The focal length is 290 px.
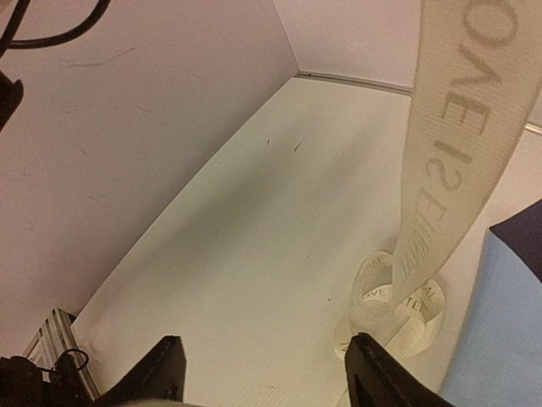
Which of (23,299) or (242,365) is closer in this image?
(242,365)

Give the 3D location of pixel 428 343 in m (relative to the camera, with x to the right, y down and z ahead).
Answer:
(0.164, 0.141, 0.239)

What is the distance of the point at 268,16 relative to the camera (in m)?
0.534

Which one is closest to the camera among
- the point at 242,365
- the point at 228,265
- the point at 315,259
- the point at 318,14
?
the point at 242,365

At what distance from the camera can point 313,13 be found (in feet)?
1.606

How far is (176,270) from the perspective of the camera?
1.380 ft

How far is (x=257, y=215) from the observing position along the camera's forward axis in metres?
0.423

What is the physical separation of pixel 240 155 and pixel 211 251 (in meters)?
0.191

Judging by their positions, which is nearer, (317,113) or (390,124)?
(390,124)

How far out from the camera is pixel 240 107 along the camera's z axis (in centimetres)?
58.3

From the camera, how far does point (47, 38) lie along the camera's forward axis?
285 millimetres

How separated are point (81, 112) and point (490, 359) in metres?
0.579

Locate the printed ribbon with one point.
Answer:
[452,136]

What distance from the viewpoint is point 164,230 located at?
1.587ft

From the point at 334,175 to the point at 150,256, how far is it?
0.324 m

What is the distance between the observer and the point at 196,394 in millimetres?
294

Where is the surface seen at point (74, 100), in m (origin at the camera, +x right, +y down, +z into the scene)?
(-0.284, -0.154, 0.353)

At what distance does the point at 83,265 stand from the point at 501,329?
0.604m
